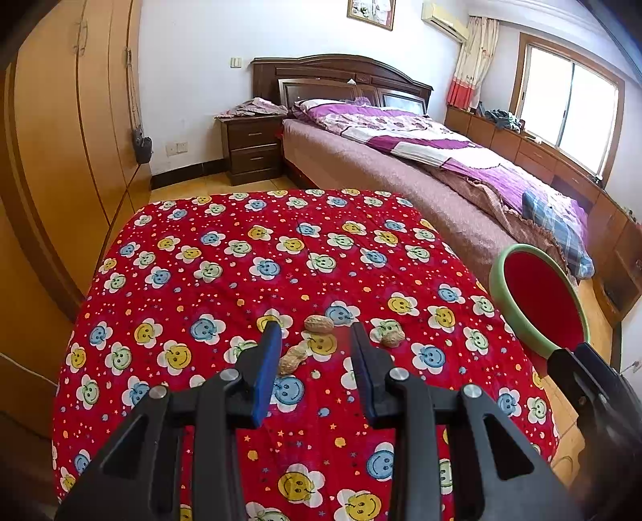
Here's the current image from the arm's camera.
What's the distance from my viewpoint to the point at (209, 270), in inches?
Approx. 11.5 inches
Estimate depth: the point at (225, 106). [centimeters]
Approx. 154.8 centimeters
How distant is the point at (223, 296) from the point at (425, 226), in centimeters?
Approx. 34.3 centimeters
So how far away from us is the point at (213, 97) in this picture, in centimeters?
Approx. 145.3 centimeters
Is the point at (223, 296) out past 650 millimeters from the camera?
No
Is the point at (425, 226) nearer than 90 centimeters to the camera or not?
Yes
